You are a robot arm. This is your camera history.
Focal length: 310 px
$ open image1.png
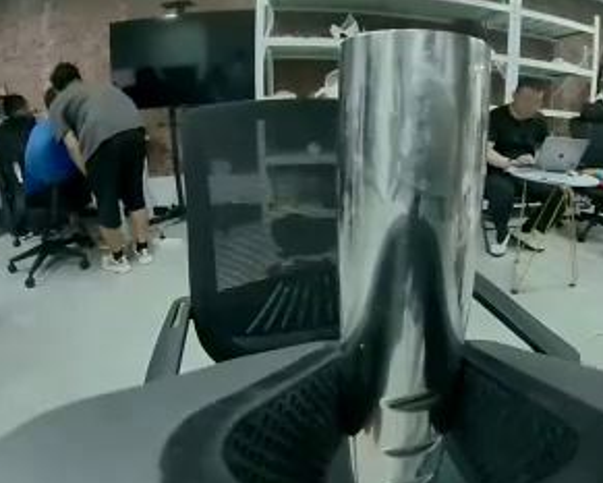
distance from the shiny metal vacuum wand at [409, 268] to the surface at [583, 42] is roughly 405 centimeters
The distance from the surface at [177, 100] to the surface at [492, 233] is 268 centimeters.
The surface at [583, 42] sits 202 centimeters from the camera.
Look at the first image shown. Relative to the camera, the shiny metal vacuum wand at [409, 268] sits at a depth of 7 centimeters.
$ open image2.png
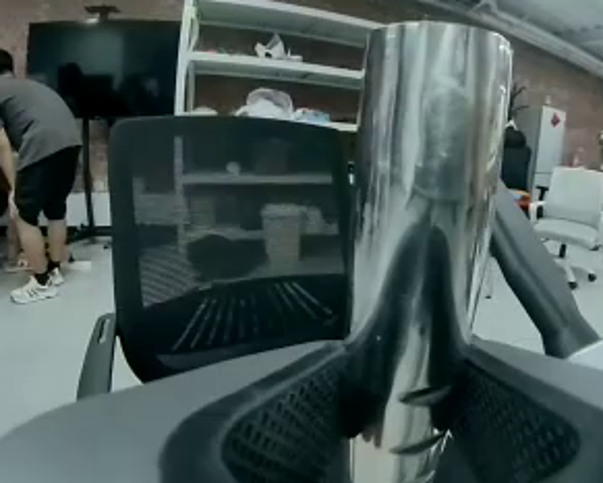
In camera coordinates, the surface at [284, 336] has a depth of 70 centimeters.
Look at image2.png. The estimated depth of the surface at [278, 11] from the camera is 208 centimeters.
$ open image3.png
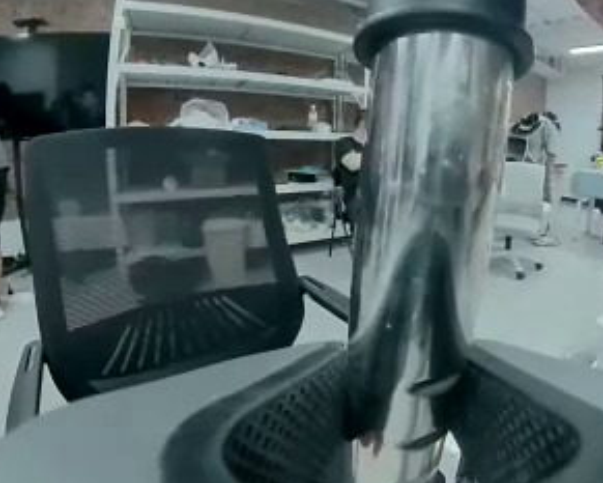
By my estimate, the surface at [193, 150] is 67 centimeters from the camera.
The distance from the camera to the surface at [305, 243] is 311 centimeters.
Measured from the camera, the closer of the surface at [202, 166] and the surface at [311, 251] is the surface at [202, 166].
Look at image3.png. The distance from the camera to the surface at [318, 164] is 323 centimeters.
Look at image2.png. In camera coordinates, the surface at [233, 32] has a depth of 255 centimeters.
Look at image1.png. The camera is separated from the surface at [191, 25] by 217 centimeters.
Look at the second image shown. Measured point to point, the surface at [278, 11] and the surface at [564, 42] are 400 centimeters apart.
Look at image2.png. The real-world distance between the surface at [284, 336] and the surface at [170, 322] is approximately 24 centimeters.
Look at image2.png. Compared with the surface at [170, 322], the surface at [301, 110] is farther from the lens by 178 centimeters.
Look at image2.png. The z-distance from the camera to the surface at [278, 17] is 222 centimeters.
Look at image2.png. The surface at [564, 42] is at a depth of 279 centimeters.
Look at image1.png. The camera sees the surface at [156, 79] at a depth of 234 centimeters.
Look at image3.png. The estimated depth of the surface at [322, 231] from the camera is 289 centimeters.
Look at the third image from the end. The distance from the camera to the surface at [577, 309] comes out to 128 centimeters.
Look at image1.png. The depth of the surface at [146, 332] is 161 centimeters.
